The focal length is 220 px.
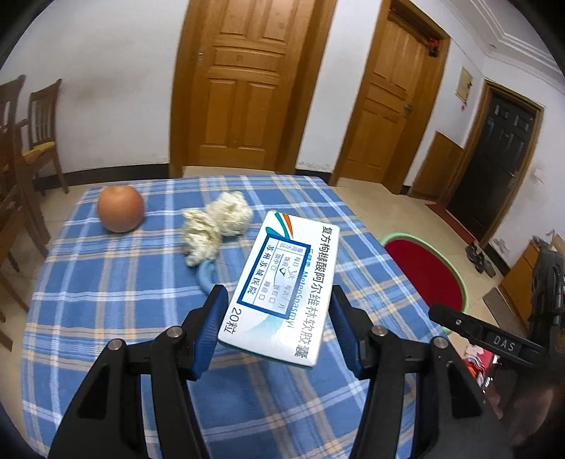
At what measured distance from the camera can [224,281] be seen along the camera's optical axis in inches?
9.36

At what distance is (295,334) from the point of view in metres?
0.093

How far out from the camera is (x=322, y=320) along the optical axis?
98 millimetres

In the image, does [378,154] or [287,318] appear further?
[378,154]

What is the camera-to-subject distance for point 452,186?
221.0 centimetres

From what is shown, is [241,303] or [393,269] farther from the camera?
[393,269]

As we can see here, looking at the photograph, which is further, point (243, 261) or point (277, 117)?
point (277, 117)

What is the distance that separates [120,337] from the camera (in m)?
0.153

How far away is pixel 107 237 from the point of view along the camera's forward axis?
0.241 metres

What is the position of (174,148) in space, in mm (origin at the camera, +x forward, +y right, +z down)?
(1345, -758, -611)

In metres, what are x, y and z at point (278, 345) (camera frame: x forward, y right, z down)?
(0.090, -0.001, 0.051)

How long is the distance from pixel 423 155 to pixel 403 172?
0.355m

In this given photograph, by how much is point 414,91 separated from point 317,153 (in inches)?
55.20

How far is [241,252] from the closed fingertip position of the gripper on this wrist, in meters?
0.157

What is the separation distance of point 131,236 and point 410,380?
401 millimetres

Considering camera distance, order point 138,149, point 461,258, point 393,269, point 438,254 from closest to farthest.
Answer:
point 393,269 < point 438,254 < point 138,149 < point 461,258

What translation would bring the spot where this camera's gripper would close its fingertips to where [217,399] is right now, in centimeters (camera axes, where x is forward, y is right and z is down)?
(0.7, -5.2, 10.5)

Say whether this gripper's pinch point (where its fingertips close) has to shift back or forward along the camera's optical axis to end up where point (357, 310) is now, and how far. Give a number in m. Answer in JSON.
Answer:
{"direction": "back", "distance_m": 0.039}

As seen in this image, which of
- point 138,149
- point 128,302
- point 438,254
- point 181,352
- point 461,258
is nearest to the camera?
point 181,352

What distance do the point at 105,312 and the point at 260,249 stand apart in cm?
19.6

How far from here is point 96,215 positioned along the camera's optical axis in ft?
0.880

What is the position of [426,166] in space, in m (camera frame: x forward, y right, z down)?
(2.029, 1.711, -0.783)

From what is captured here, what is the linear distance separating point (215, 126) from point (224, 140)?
14.5 cm

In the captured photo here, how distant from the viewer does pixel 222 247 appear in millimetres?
278

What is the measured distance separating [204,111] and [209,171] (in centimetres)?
50.3

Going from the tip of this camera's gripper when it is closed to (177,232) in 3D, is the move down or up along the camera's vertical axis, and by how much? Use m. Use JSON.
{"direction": "up", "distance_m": 0.036}

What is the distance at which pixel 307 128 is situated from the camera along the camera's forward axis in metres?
1.489
